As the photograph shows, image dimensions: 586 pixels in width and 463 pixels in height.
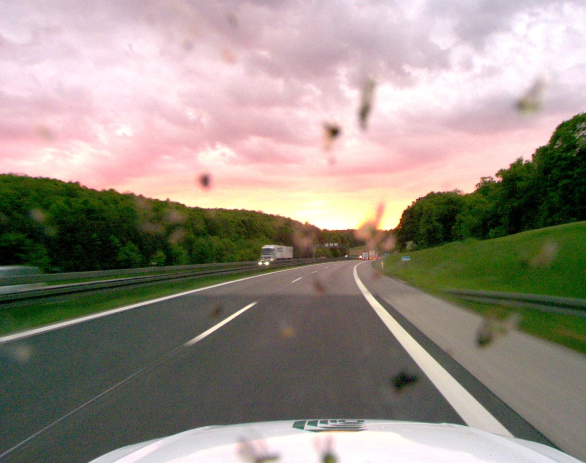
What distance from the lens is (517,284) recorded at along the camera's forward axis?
14.6m

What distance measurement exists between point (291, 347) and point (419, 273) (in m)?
20.8

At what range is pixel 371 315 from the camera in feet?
36.8

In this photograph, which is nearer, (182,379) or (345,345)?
(182,379)

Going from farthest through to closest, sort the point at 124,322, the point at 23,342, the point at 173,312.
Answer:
the point at 173,312, the point at 124,322, the point at 23,342

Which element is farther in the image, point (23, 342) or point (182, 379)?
point (23, 342)

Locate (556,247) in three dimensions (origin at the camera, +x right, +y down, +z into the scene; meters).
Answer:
(9.74, 0.58, 15.58)

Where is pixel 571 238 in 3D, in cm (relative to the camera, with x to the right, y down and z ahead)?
(1005, 25, 1515)

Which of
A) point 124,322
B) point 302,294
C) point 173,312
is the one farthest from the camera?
point 302,294

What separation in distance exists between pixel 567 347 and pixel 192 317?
339 inches

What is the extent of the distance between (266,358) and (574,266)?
33.1ft

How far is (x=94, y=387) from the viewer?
18.1 ft

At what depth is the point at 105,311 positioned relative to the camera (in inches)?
526

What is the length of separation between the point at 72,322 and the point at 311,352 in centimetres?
722

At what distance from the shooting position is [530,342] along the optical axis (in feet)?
23.2

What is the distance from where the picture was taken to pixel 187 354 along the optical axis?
7.22 meters

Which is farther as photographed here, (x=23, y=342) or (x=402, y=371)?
(x=23, y=342)

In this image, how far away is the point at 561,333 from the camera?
7083 mm

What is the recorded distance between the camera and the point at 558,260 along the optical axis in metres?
13.5

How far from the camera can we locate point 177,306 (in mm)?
14430

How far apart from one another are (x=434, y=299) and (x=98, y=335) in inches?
404

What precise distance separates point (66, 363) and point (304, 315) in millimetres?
5899

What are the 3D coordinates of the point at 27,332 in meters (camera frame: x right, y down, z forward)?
(-5.78, 2.21, 10.03)
